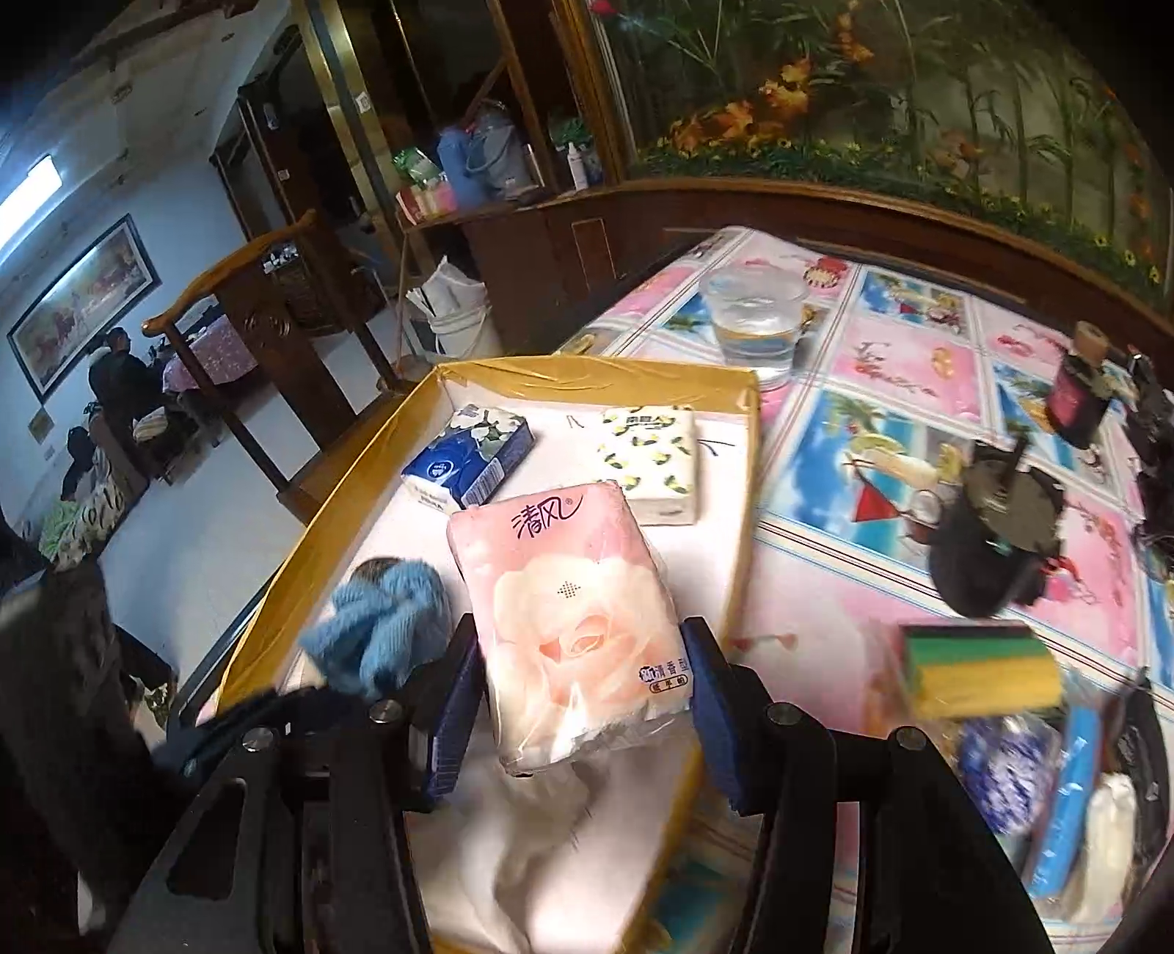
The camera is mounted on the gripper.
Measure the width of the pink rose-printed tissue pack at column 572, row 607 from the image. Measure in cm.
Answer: From the image, the width of the pink rose-printed tissue pack at column 572, row 607 is estimated at 5.0cm.
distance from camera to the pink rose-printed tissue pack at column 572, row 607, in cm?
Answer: The pink rose-printed tissue pack at column 572, row 607 lies at roughly 11.3cm from the camera.
